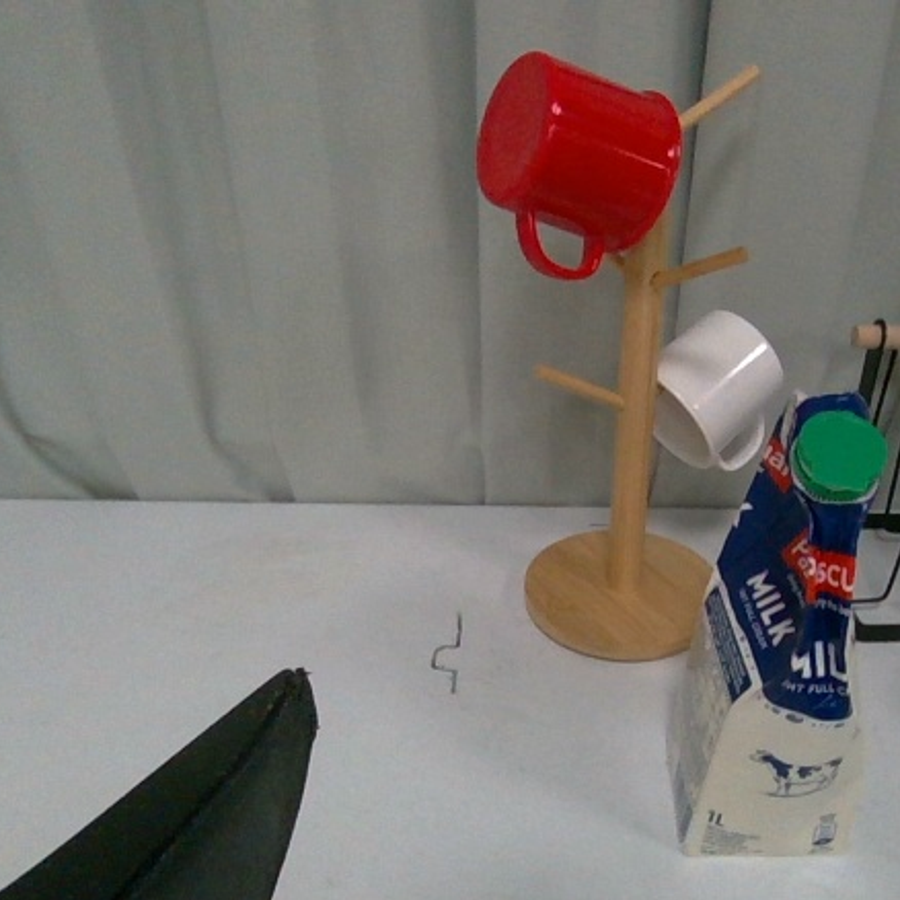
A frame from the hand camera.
| fingertip-to-green cap distance | 204 mm |
| end effector to the cup located at (720, 370) axial | 367 mm |
| side offset from the jaws to the cup located at (720, 370) | Right by 84 mm |
